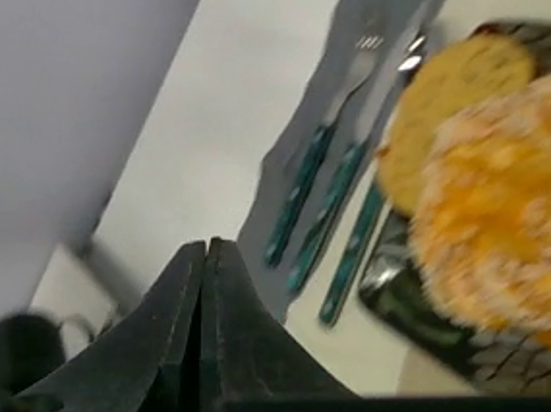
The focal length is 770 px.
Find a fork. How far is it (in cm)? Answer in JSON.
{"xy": [370, 41], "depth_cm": 57.4}
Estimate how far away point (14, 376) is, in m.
0.558
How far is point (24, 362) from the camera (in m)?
0.568
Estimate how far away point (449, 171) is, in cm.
36.0
